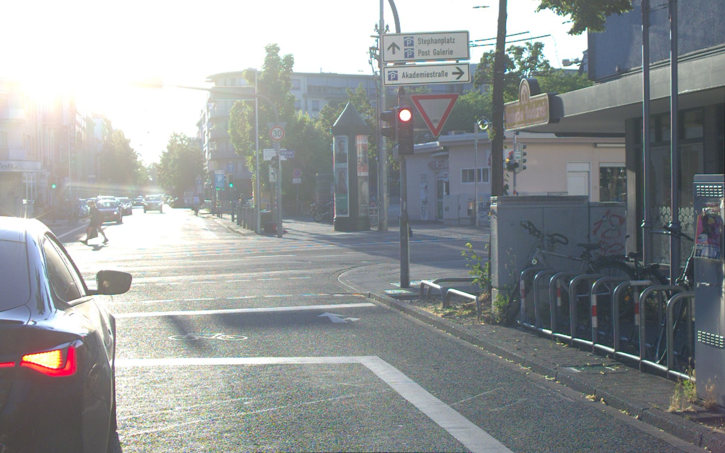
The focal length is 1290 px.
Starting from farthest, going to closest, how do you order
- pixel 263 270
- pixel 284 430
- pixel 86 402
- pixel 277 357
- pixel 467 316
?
1. pixel 263 270
2. pixel 467 316
3. pixel 277 357
4. pixel 284 430
5. pixel 86 402

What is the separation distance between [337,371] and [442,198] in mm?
55933

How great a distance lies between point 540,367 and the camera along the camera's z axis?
11.9 metres

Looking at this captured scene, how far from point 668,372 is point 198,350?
16.4ft

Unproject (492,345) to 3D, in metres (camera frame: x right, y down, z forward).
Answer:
(1.40, 1.29, 13.69)

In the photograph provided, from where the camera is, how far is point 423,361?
12.6 metres

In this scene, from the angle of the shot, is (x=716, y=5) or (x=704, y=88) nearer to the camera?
(x=704, y=88)

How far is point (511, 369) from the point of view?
1200 cm

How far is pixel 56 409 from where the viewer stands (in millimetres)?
4742

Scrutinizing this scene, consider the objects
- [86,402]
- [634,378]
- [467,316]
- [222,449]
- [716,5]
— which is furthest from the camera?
[716,5]

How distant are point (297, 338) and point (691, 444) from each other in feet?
22.7

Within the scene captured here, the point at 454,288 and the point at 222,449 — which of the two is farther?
the point at 454,288

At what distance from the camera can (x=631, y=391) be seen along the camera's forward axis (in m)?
10.1

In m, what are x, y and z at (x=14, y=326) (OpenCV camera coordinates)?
(-1.31, 0.39, 4.91)

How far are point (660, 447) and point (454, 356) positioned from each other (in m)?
4.82

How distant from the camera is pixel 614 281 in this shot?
12.6 m

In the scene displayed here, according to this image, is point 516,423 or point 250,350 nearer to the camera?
point 516,423

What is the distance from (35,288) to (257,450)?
2773 millimetres

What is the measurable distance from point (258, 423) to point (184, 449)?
1.20 metres

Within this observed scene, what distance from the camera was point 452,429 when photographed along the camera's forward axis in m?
8.89

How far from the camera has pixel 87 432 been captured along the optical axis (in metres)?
4.85

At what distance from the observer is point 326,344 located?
551 inches

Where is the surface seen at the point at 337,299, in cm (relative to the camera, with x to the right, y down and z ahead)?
(-35, 120, 2011)
